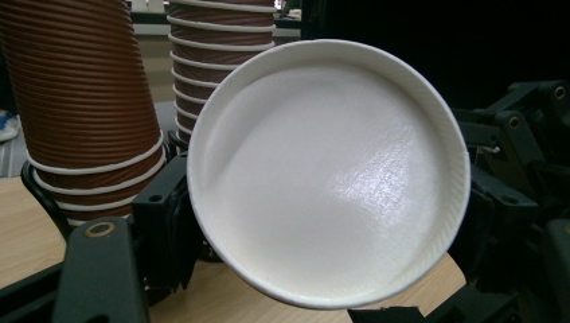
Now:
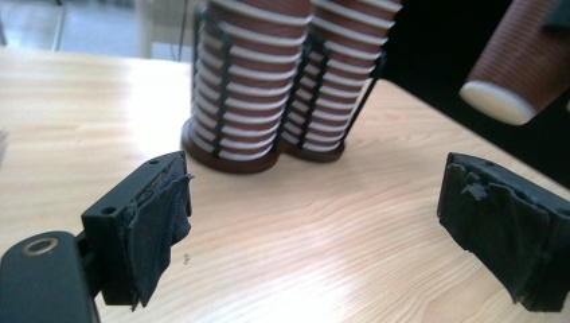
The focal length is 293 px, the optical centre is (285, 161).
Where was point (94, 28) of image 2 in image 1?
hidden
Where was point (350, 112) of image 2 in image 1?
hidden
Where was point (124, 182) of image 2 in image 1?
on the gripper
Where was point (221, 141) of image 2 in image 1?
hidden
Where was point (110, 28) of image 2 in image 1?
hidden
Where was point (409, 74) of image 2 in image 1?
hidden
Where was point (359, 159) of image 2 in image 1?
hidden
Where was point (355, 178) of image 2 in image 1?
hidden
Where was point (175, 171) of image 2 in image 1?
on the gripper
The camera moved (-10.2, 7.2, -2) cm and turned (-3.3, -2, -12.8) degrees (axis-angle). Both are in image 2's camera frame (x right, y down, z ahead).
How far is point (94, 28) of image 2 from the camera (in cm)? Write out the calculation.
Same point in image 1: hidden, so can't triangulate
Depth by eye ~ 232.8 cm
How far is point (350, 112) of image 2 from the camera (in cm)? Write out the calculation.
Same point in image 1: hidden, so can't triangulate
Depth by eye ~ 33.0 cm
